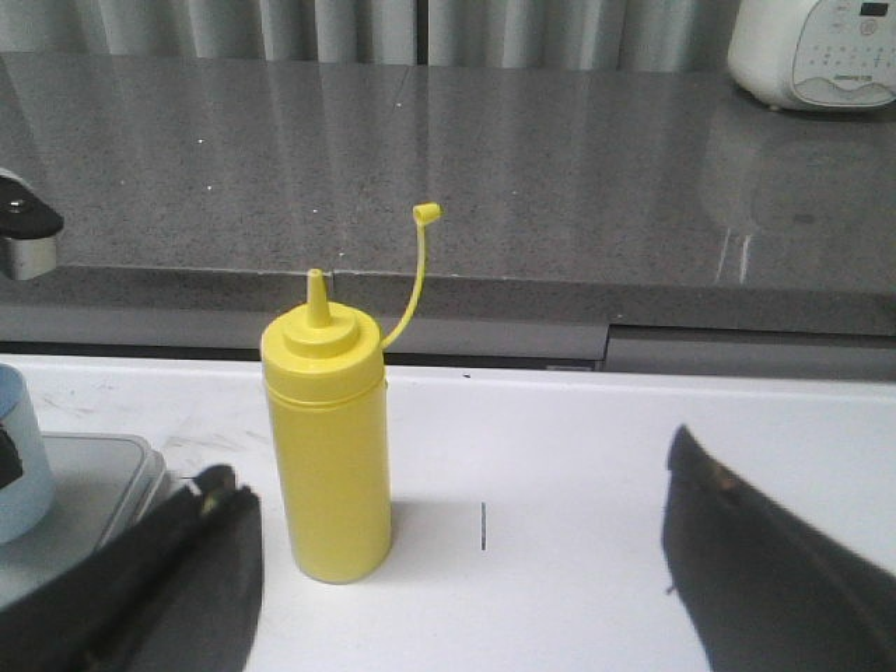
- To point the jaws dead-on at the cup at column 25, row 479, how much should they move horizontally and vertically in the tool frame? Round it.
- 23 centimeters left, 15 centimeters down.
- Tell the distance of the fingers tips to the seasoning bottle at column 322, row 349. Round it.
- 22 centimeters.
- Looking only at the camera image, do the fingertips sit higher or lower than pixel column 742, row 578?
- Higher.
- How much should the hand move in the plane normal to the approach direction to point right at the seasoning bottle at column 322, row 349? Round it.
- 6 centimeters left, 6 centimeters down.
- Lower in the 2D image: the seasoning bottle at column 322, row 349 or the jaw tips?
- The jaw tips.
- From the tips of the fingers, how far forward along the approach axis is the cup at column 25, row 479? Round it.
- 23 centimeters.
